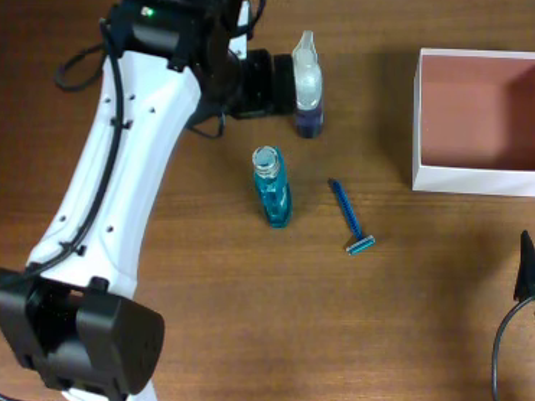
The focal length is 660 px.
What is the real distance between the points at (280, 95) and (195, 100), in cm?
18.2
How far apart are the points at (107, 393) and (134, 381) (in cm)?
2.8
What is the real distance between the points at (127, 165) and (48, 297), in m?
0.124
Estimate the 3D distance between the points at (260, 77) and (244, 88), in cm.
2.4
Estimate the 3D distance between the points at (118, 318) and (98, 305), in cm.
1.6
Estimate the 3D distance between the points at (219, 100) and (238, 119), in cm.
5.6
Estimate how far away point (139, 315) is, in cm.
46.4
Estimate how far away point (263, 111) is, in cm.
68.1
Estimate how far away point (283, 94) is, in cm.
69.5
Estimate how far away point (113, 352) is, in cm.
44.3
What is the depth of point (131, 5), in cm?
50.9
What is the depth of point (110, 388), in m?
0.485
